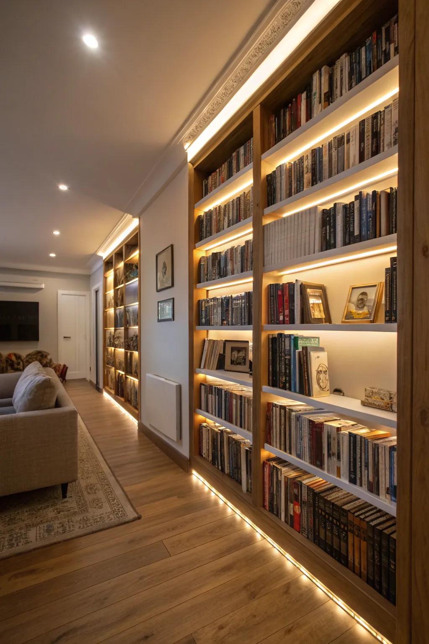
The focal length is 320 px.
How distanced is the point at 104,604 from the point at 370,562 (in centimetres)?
116

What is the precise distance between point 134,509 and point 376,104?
8.77 ft

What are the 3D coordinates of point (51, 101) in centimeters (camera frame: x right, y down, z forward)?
(-108, -147, 215)

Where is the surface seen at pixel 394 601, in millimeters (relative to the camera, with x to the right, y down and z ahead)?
(684, 1066, 1230)

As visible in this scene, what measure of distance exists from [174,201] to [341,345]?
2111 mm

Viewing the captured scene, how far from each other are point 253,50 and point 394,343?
1694 mm

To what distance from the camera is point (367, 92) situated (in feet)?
4.47

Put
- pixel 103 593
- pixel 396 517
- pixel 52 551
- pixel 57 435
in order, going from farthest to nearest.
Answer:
pixel 57 435
pixel 52 551
pixel 103 593
pixel 396 517

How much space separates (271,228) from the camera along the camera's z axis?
6.08 feet

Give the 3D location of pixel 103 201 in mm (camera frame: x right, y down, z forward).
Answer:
(-1321, -1426, 3834)

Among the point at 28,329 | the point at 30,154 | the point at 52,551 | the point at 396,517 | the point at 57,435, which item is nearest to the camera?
the point at 396,517

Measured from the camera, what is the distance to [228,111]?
2.17 meters

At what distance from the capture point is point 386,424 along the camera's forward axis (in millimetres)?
1223

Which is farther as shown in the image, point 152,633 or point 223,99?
point 223,99

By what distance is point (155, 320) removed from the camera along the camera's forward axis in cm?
350

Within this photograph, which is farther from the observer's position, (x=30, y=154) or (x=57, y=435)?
(x=30, y=154)

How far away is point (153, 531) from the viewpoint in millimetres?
1944

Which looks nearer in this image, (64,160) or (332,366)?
(332,366)

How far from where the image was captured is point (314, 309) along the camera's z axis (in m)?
1.65

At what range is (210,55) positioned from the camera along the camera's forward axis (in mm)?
1803

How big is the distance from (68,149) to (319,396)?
278 centimetres

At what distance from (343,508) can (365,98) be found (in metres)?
1.80

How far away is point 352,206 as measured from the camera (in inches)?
55.8
